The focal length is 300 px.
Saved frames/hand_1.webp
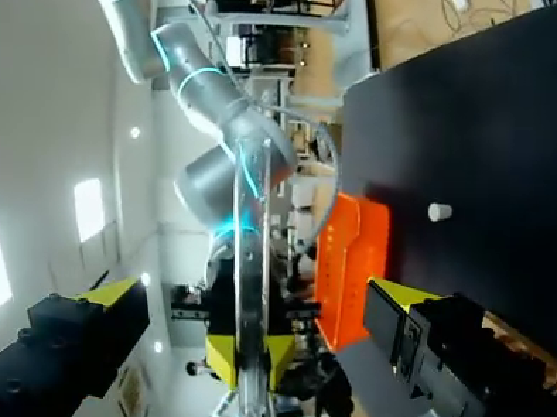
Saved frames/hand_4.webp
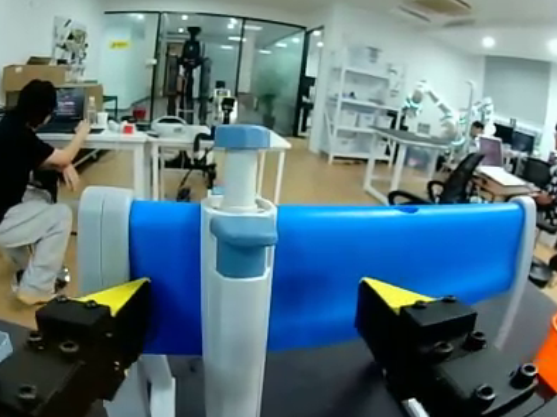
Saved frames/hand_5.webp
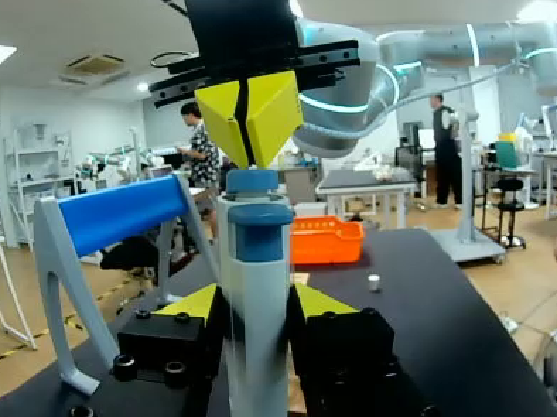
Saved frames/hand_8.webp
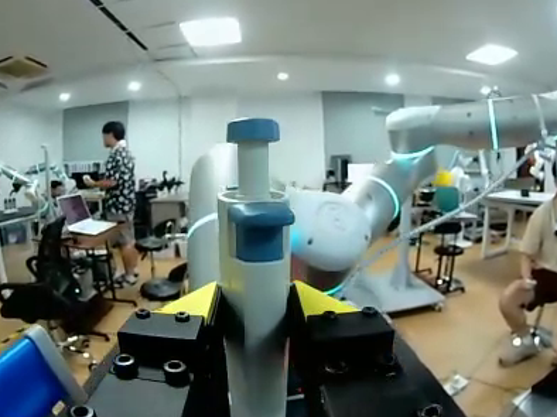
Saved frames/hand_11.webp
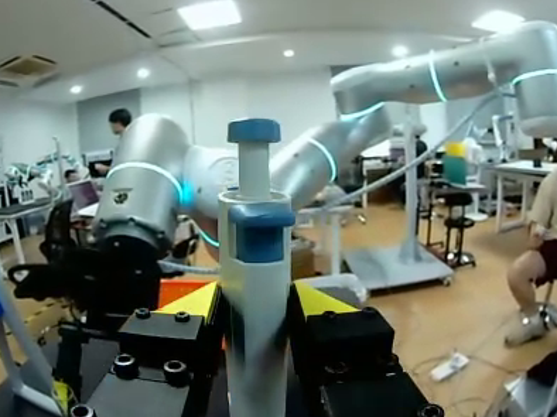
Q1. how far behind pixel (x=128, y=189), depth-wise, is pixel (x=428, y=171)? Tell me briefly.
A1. About 3.30 m further away.

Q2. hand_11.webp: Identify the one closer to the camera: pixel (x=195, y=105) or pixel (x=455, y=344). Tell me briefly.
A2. Pixel (x=455, y=344), I think.

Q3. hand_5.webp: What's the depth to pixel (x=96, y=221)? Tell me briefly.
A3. About 0.30 m.

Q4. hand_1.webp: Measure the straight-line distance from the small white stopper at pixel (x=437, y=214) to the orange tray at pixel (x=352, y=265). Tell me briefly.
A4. It comes to 0.19 m.

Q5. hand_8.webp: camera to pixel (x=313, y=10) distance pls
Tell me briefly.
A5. Somewhere near 2.42 m.

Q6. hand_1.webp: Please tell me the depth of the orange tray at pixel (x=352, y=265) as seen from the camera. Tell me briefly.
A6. I'd say 0.49 m.

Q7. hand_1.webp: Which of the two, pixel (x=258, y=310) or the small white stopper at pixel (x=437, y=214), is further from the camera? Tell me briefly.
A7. Probably the small white stopper at pixel (x=437, y=214).

